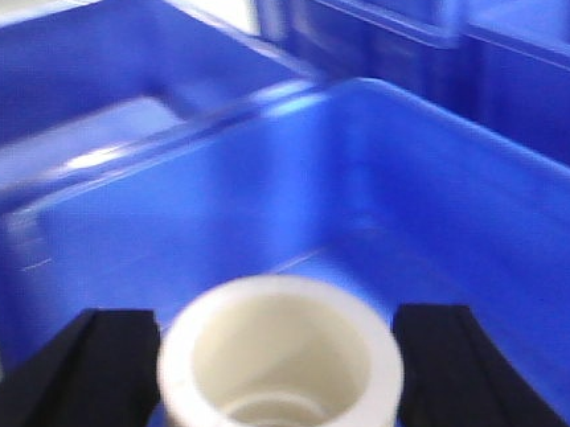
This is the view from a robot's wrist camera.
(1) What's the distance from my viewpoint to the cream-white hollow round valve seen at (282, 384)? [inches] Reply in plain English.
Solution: Estimated at 4.8 inches.
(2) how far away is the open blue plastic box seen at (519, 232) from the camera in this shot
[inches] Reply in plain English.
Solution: Roughly 18.8 inches.
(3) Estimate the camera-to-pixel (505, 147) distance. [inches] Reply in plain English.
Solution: Close to 18.0 inches.
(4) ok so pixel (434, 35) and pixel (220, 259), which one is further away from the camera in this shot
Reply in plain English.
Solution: Pixel (434, 35) is the farther one.
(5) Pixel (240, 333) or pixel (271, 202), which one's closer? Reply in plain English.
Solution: Pixel (240, 333) is nearer.
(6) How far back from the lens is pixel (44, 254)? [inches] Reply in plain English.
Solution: About 18.6 inches from the camera.
